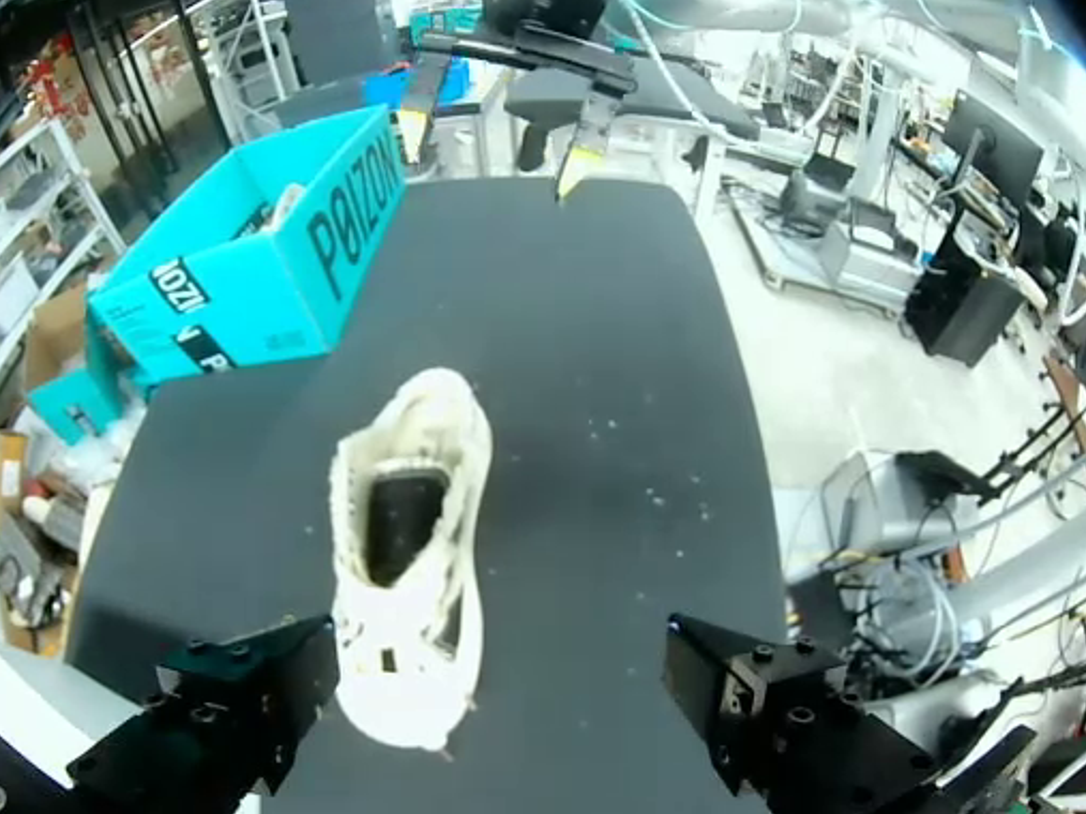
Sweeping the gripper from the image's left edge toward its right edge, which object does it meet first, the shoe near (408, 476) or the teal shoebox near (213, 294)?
The teal shoebox
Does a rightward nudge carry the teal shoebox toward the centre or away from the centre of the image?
Toward the centre
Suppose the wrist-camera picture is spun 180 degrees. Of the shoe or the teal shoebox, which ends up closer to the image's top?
The shoe
